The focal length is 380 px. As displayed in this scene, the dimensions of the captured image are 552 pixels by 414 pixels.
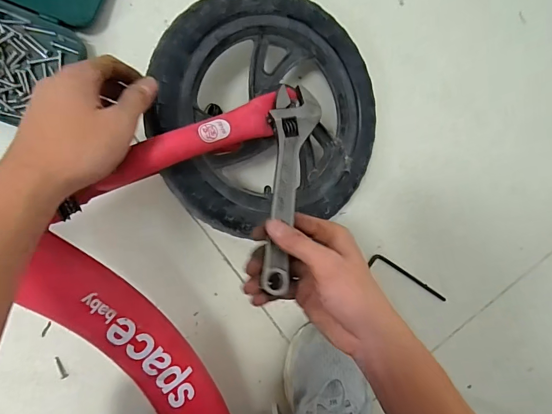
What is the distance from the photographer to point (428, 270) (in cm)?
51.7

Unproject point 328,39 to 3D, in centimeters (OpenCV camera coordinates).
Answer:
(5.8, -18.4, 41.9)

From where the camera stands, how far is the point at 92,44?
0.44 m

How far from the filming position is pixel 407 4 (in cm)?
49.2

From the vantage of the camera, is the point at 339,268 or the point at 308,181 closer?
the point at 339,268

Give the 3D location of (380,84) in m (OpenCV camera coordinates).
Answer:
(0.134, -0.157, 0.489)

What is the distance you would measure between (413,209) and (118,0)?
444mm

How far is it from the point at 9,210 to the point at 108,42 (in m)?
0.31

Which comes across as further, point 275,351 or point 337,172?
point 275,351

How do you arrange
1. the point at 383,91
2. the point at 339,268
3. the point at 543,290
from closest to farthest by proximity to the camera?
the point at 339,268 → the point at 383,91 → the point at 543,290

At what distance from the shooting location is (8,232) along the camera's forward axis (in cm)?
20.5

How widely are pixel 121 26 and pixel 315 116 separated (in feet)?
0.88

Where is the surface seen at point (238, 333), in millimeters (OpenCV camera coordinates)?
(-47, 160, 482)

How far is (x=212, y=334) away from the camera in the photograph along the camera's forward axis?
0.48 meters

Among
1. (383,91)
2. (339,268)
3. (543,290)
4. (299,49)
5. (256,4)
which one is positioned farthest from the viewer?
(543,290)

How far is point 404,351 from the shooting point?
0.945ft

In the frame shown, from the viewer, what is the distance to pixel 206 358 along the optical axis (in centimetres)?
47.8

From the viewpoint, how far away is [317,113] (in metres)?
0.36

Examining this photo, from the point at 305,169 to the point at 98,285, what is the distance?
24.3 centimetres

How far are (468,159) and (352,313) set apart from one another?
0.34m

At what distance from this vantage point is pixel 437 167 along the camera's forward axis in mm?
507

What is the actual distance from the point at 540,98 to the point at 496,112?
0.07 meters

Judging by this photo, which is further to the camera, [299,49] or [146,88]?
[299,49]
